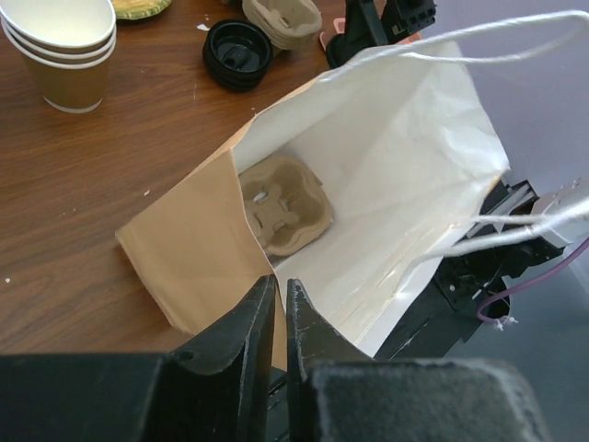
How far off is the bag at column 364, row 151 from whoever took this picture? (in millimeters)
341 mm.

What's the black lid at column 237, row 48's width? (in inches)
3.4 in.

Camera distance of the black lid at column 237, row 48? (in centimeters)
49.2 cm.

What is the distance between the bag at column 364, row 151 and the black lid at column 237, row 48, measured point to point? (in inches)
10.8 in.

